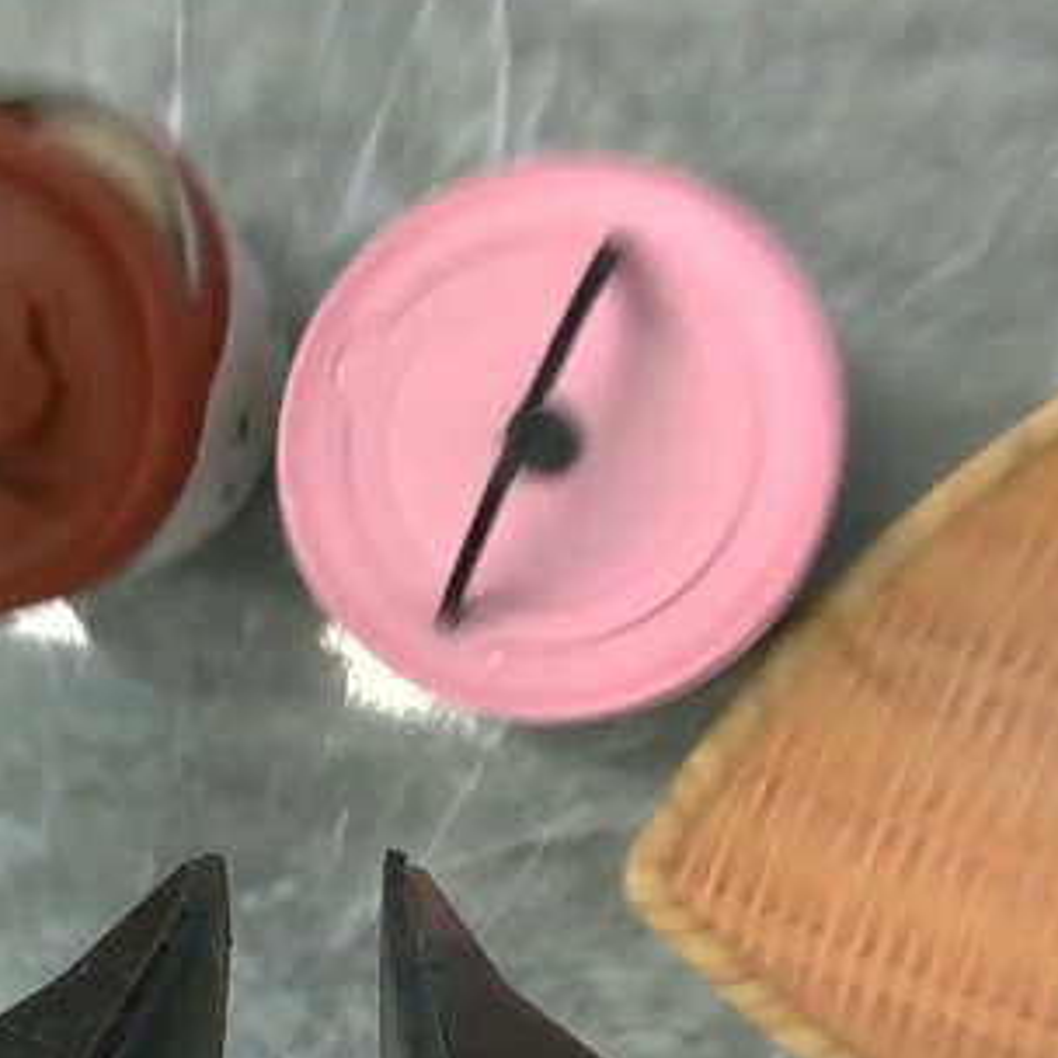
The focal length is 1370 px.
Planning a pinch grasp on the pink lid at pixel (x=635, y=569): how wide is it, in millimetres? about 120 mm
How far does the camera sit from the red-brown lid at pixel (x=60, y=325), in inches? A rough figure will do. about 12 in
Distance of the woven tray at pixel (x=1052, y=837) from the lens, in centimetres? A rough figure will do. about 33 cm
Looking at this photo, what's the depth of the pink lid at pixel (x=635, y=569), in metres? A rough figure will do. about 0.29 m
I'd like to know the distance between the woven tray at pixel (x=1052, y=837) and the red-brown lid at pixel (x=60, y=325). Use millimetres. about 263 mm
